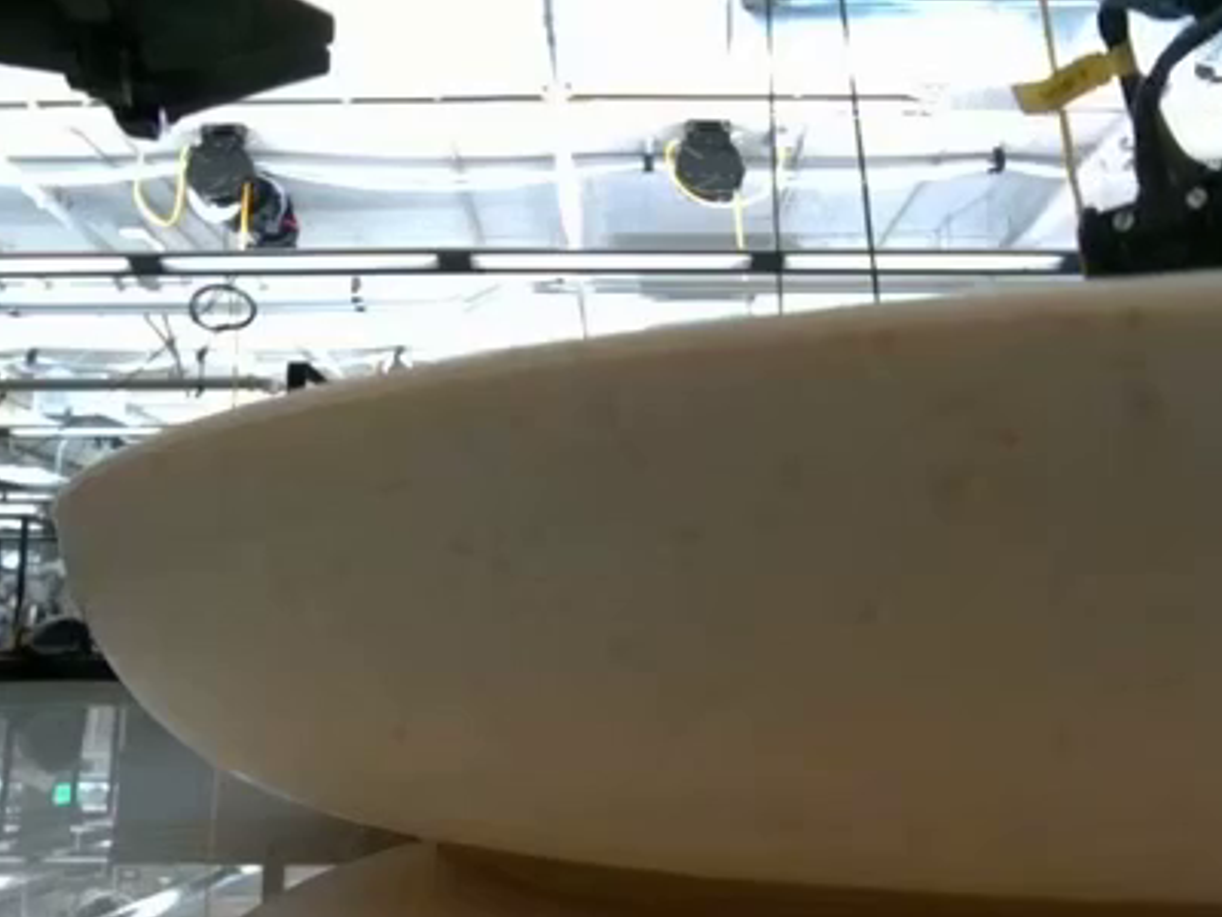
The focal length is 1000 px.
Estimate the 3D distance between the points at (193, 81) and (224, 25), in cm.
6.0
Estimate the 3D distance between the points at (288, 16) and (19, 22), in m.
0.10
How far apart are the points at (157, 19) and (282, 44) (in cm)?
4.8
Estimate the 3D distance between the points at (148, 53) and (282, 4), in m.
0.06
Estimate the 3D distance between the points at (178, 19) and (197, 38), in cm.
0.8
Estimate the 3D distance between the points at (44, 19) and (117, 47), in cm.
3.5
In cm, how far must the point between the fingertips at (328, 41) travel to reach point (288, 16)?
3.1
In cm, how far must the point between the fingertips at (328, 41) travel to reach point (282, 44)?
3.1
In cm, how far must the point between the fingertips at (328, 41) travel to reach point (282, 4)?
3.3
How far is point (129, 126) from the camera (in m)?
0.47
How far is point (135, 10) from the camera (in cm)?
35.9
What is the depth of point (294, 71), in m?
0.44
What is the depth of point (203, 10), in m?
0.39
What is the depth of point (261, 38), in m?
0.39
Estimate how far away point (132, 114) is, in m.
0.46
